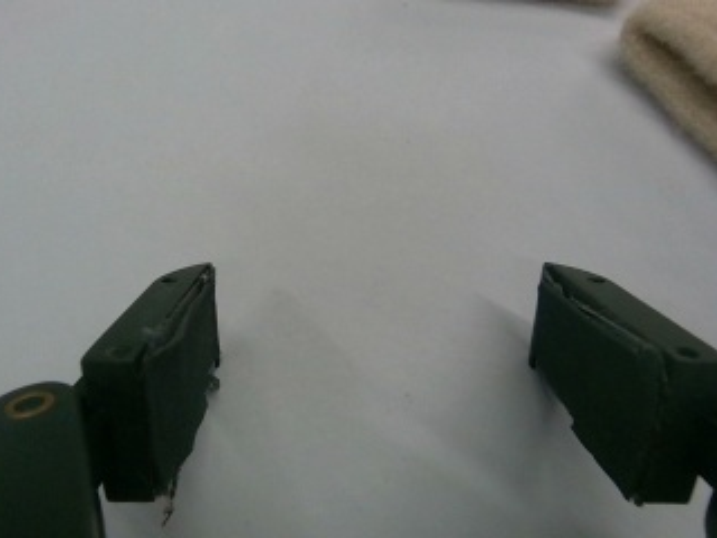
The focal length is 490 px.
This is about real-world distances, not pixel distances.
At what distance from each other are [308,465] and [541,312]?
0.175 feet

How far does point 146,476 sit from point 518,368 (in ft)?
0.252

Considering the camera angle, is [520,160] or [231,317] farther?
[520,160]

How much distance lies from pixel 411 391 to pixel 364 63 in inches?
4.12

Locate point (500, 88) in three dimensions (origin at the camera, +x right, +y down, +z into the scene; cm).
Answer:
(4.3, -5.5, 15.0)

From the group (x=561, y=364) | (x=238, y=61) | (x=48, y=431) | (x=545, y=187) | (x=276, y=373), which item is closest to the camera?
(x=48, y=431)

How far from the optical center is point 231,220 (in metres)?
0.124

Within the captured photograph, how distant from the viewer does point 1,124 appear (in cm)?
13.9

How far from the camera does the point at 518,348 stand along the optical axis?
0.109 m

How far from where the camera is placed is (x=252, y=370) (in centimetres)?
10.5

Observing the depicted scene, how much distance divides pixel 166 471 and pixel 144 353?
17 mm

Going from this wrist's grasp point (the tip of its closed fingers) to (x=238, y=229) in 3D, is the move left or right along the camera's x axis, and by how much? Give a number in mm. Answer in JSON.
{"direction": "left", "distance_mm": 34}

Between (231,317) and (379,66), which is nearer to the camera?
(231,317)

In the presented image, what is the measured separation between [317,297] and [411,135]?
2.25 inches

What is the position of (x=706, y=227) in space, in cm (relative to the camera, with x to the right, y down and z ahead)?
(8.8, -1.0, 12.6)

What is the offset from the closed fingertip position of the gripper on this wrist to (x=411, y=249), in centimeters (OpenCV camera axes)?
(0.9, -1.1, 0.8)

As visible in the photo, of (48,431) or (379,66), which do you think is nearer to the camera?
(48,431)

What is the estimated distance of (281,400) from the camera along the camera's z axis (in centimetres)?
10.2

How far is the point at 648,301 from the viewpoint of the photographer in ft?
0.377

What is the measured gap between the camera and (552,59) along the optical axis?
158mm

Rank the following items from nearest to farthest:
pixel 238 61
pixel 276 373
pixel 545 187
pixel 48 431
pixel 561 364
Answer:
1. pixel 48 431
2. pixel 561 364
3. pixel 276 373
4. pixel 545 187
5. pixel 238 61

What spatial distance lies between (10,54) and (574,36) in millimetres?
187

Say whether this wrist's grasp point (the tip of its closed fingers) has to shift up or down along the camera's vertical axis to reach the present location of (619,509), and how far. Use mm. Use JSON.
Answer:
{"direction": "down", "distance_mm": 39}

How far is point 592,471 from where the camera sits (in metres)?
0.097

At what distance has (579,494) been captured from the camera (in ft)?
0.311

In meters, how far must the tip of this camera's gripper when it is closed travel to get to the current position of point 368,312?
0.004

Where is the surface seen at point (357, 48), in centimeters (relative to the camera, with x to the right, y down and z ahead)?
(0.0, -7.2, 15.8)
